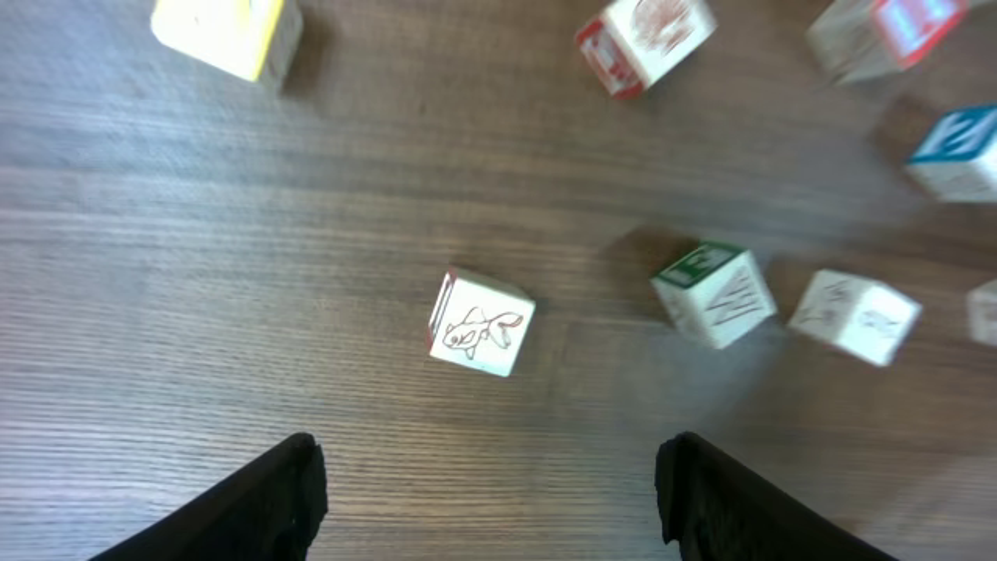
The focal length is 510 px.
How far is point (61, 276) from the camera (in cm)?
17.7
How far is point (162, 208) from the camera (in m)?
0.179
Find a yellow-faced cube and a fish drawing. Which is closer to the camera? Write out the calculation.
Yellow-faced cube: pixel (237, 33), depth ≈ 14.7 cm
Fish drawing: pixel (479, 328), depth ≈ 17.8 cm
Depths: 14.7 < 17.8
Closer to the camera: yellow-faced cube
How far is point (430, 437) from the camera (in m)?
0.215
